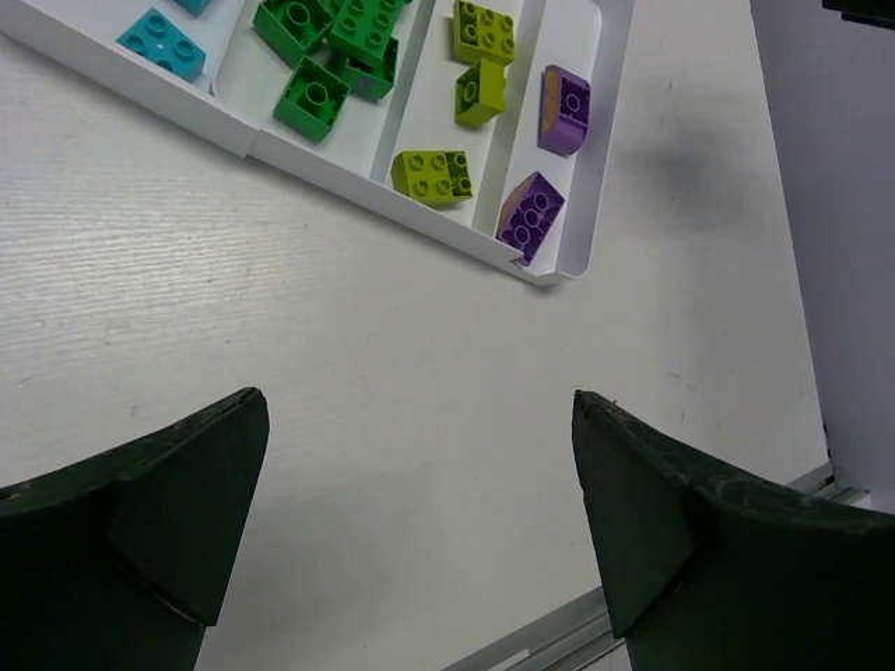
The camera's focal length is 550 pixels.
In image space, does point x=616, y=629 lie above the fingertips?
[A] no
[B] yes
A
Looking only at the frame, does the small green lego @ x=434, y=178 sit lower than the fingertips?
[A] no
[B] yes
A
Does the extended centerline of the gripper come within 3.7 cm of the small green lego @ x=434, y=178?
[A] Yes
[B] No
B
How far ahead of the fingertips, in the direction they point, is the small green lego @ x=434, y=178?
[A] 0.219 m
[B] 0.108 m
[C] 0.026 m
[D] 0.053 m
A
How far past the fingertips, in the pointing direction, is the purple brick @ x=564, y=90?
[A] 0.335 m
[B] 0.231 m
A
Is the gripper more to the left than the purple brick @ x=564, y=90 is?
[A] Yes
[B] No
A
